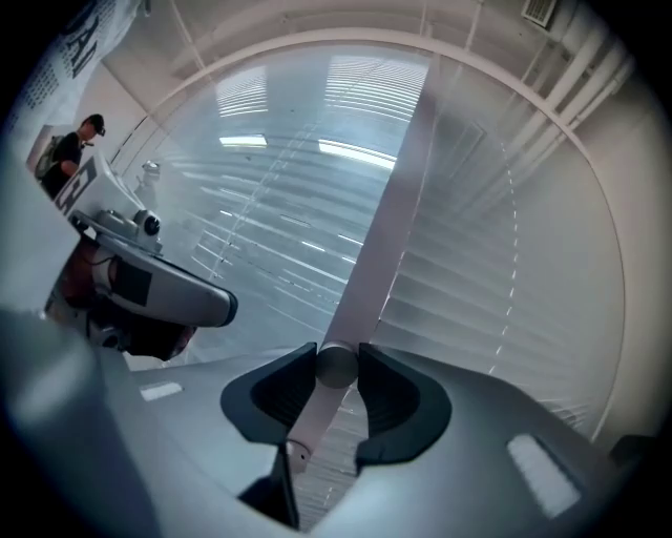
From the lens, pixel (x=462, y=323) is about 129 mm away.
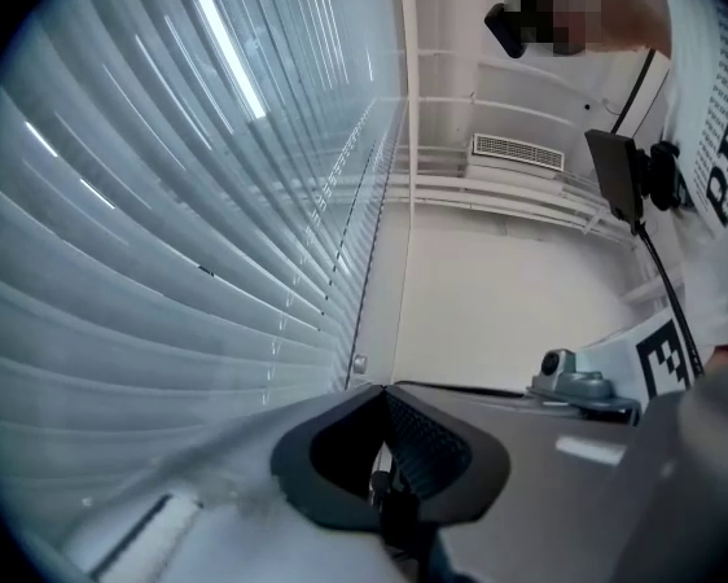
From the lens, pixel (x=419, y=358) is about 1543 mm away.
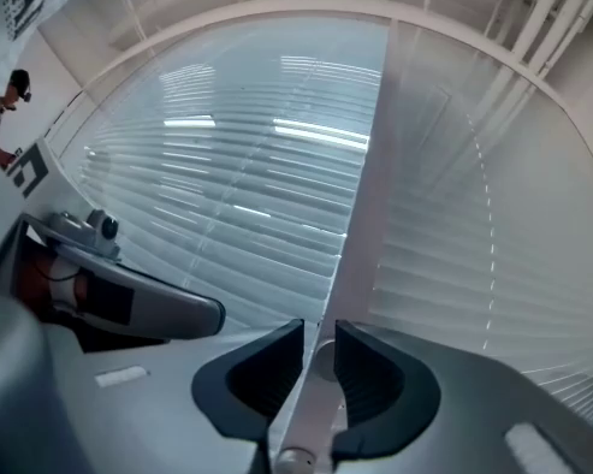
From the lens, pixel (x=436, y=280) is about 151 mm away.
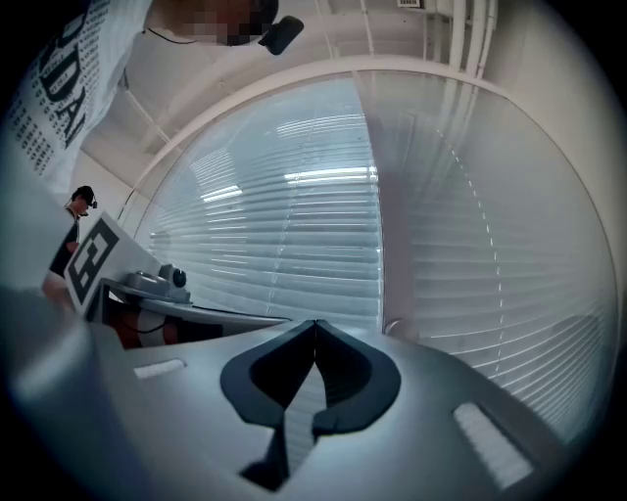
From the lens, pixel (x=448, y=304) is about 125 mm away.
